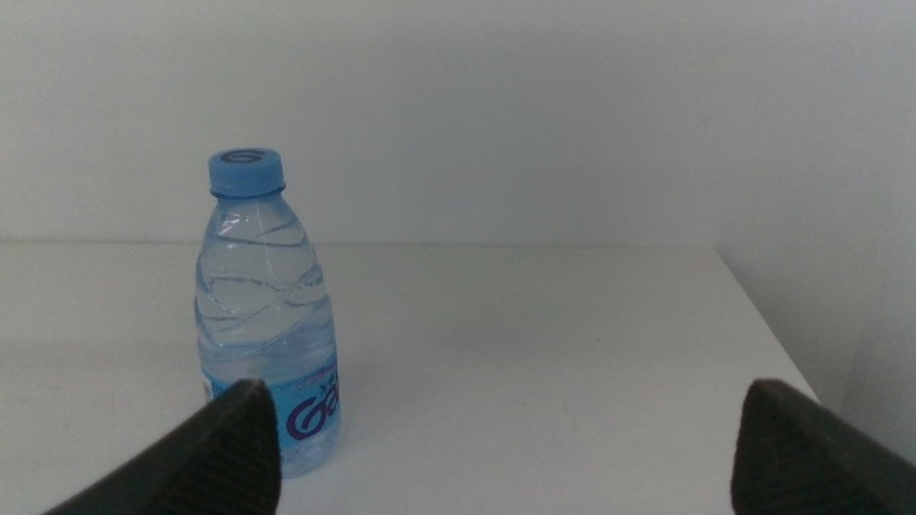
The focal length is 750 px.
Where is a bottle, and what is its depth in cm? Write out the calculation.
Position in the image: (263, 304)
Opposite edges: (197, 319), (331, 307)
Span in pixels = √((331 - 197)² + (319 - 307)²) = 135 px
Real span ≈ 6.3 cm
Depth = focal length × real span / span in pixels = 750 × 6.3 / 135 = 35.0 cm
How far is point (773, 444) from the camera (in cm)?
10.4
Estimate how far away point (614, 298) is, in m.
0.569
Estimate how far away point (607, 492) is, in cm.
37.3
